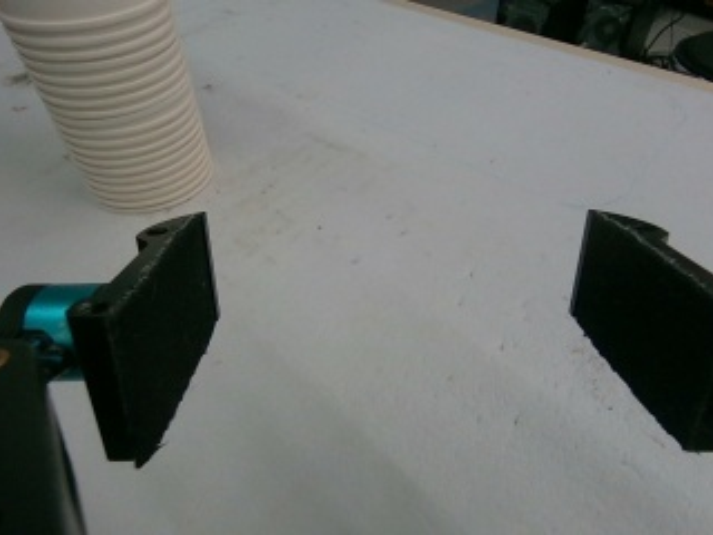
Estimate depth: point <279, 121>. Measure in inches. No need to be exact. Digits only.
13

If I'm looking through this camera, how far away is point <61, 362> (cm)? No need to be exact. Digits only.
8

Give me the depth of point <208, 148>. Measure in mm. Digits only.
287

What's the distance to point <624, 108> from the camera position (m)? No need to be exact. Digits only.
0.34

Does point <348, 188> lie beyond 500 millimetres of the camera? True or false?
False

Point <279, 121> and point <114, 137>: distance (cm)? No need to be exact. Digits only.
13

